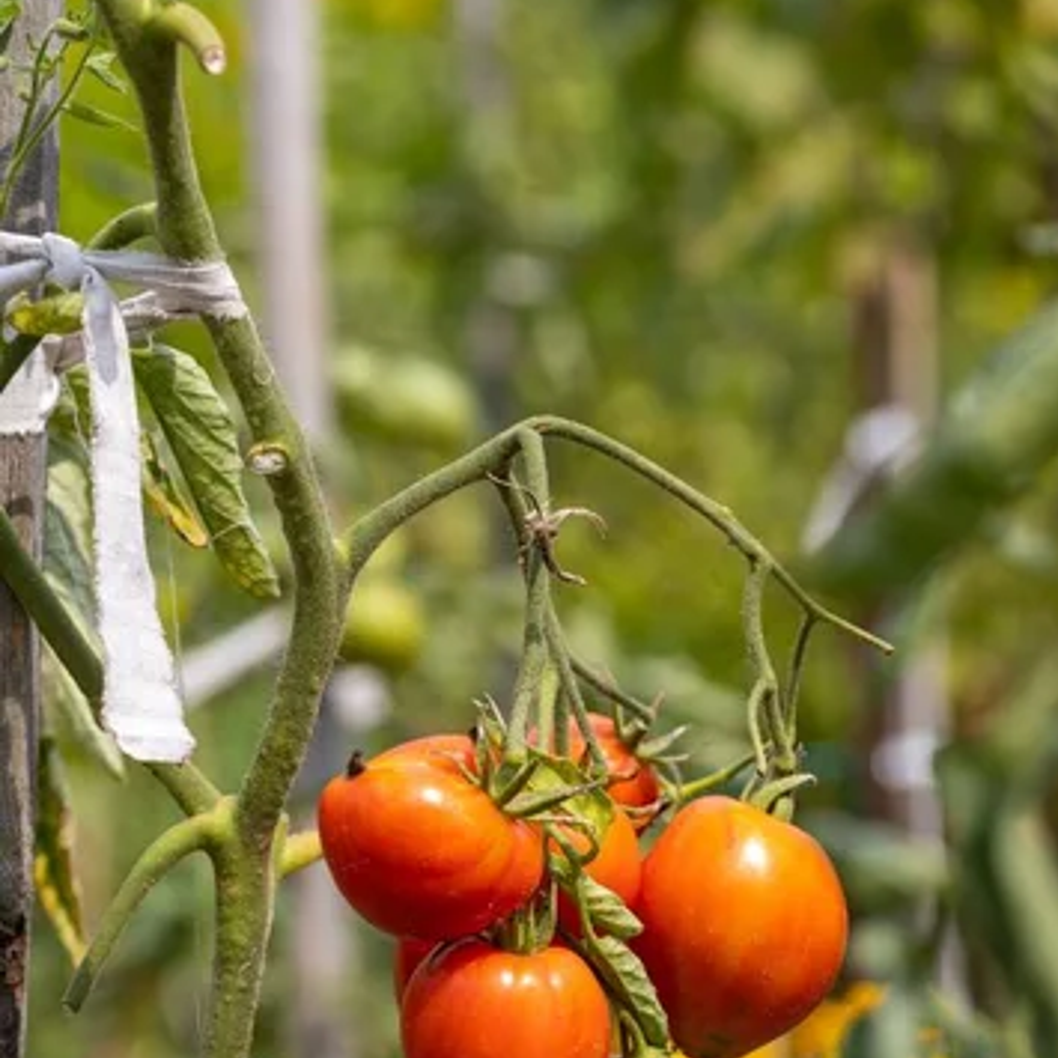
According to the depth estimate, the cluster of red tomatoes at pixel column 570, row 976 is 102.8 centimetres from the camera.
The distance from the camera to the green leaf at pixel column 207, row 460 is 100.7 centimetres.
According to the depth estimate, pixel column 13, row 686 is 103.5 centimetres from the camera.
